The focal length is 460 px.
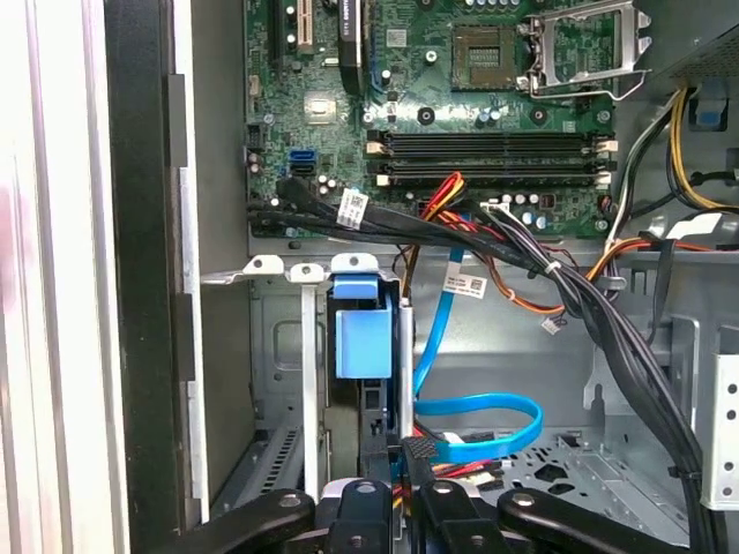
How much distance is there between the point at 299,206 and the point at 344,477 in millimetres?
144

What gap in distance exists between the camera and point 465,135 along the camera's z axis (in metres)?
0.30

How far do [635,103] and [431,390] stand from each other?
0.805 feet

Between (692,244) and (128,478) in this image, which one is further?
(692,244)

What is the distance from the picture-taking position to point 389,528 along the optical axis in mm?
94

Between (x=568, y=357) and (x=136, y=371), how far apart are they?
11.25 inches

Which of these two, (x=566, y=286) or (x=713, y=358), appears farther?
(x=566, y=286)

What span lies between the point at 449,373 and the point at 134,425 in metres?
0.23

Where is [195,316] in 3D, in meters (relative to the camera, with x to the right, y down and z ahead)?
(-0.061, 0.012, 0.164)

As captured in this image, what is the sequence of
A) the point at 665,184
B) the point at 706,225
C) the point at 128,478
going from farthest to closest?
1. the point at 665,184
2. the point at 706,225
3. the point at 128,478

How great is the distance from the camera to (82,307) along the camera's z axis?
33.5 cm

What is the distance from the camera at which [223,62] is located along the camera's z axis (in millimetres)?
255

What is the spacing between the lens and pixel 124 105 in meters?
0.15

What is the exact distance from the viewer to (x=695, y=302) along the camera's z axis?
8.94 inches

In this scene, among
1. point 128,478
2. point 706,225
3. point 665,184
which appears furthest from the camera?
point 665,184

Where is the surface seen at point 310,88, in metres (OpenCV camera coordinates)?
(-0.038, -0.129, 0.304)

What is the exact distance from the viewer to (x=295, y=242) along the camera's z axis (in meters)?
0.32

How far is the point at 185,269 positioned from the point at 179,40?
3.12 inches

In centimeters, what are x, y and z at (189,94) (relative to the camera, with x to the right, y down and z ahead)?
(-6.2, -6.6, 15.9)

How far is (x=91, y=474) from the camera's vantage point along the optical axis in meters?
0.34

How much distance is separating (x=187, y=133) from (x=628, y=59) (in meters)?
0.27

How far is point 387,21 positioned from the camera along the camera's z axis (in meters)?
0.30

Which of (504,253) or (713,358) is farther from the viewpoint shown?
(504,253)
